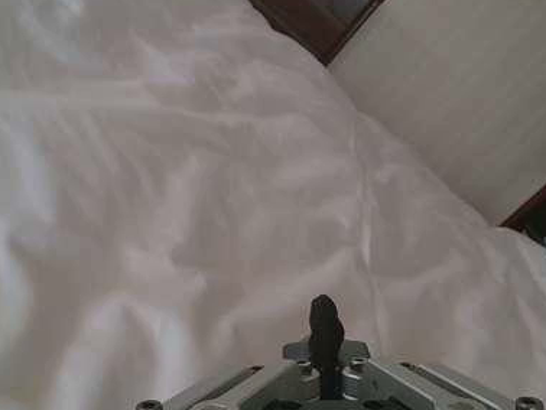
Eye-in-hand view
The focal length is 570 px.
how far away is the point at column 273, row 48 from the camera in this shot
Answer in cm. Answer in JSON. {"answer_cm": 109.3}
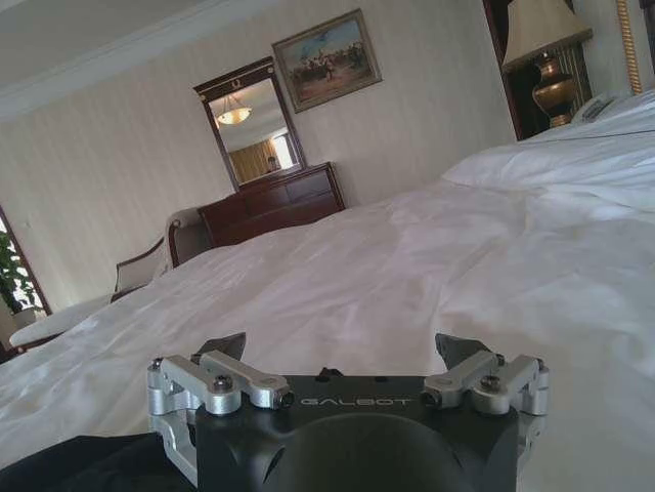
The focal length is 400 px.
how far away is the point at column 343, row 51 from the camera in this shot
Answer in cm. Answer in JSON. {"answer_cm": 341.1}
